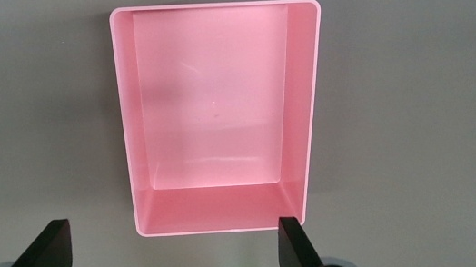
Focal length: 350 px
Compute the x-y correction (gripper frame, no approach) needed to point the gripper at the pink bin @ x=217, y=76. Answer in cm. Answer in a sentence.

The sideways and vertical offset from the gripper's axis to the pink bin @ x=217, y=76 is 4.3 centimetres right and 4.6 centimetres up.

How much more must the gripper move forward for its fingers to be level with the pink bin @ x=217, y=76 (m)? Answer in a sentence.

The approach-axis offset between the TCP and the pink bin @ x=217, y=76 is 0.367 metres.

